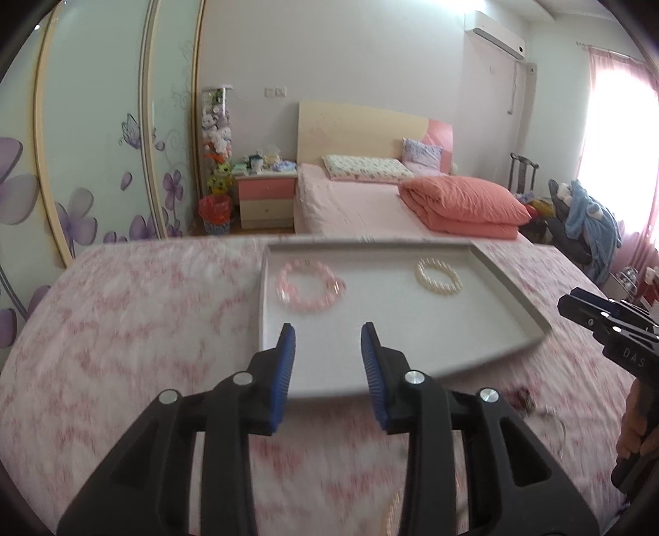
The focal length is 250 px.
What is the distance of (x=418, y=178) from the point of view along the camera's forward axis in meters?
1.36

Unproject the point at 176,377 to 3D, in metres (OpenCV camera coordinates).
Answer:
(-0.136, 0.097, 0.182)

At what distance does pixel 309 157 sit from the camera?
1980mm

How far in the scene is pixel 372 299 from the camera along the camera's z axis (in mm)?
292

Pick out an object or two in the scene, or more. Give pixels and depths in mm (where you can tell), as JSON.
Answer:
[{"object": "bed", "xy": [371, 206], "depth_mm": 1374}, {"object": "white tray", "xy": [511, 297], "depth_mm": 286}, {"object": "pink bead bracelet", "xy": [310, 285]}, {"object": "white pearl bracelet", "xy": [438, 275]}, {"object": "floral pink cloth", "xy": [124, 330], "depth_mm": 209}]

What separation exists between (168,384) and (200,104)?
218.5 centimetres

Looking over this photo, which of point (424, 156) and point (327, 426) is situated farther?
point (424, 156)

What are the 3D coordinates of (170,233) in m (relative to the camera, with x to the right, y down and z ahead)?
(-1.057, -0.241, 1.446)

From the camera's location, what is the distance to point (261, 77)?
5.182 feet

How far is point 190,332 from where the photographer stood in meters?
0.23

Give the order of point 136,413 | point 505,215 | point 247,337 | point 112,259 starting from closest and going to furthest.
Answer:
point 136,413
point 247,337
point 112,259
point 505,215

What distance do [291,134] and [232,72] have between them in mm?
786

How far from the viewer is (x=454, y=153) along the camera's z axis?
221.7cm

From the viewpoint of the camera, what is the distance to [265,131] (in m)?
1.86

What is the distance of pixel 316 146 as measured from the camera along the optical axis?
1.94m

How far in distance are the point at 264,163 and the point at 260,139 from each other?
0.885 feet

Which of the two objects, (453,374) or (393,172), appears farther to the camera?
(393,172)

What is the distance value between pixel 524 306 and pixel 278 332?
0.31 metres
